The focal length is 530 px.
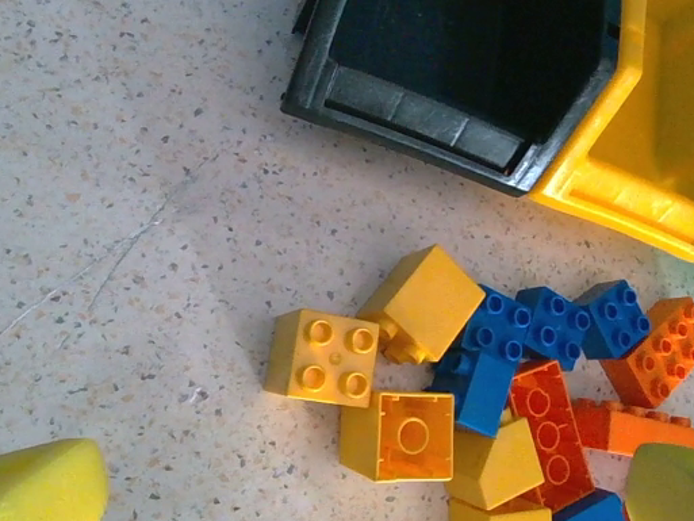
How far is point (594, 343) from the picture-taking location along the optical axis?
0.882ft

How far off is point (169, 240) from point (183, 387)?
59 millimetres

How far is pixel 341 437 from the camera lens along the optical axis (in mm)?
216

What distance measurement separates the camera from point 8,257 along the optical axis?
19.2cm

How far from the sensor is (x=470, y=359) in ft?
0.731

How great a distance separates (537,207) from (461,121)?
86 mm

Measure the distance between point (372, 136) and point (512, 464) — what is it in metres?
0.149

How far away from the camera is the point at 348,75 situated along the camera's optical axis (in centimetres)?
20.9

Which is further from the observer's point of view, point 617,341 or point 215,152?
point 617,341

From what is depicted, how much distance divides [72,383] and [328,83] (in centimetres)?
14.8

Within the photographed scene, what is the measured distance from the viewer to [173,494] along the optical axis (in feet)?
0.646

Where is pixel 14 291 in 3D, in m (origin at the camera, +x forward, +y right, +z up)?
(0.191, -0.120, -0.011)

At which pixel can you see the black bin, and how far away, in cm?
(398,94), 21.7 cm

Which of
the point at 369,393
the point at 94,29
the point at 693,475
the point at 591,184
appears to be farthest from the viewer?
the point at 591,184

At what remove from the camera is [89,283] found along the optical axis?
200 millimetres

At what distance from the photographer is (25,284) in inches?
7.59

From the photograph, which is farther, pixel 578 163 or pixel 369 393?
pixel 578 163

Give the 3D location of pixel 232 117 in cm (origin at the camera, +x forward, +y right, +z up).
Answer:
(23.2, -5.0, 6.3)
